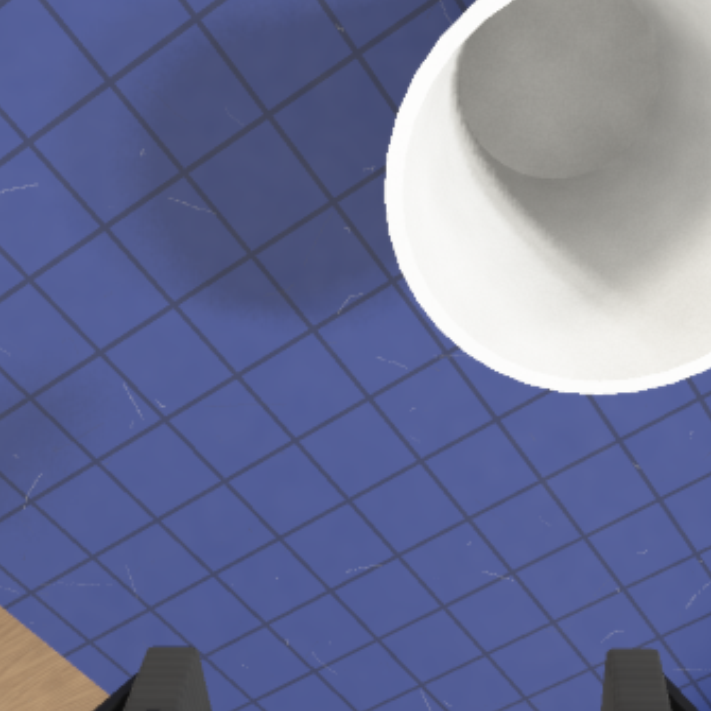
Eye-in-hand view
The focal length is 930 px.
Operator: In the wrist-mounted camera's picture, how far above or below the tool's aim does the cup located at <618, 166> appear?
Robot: Up by 0.6 inches.
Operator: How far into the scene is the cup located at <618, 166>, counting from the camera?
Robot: 9.7 inches.
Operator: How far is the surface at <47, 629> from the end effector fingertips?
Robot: 10.3 inches.
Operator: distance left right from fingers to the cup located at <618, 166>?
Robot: Right by 1.8 inches.
